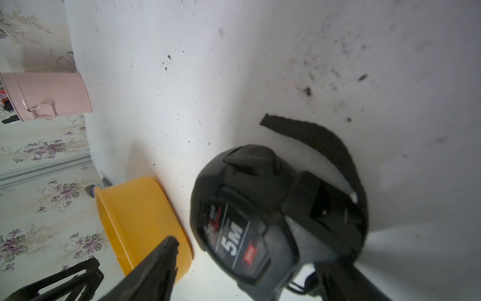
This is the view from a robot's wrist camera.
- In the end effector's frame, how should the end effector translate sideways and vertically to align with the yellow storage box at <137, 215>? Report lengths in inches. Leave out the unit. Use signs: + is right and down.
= [-4.9, 2.6]
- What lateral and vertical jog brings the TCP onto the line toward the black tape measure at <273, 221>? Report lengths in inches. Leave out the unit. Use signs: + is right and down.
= [0.4, -1.5]
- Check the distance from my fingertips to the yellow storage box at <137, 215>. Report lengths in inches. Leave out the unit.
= 6.4
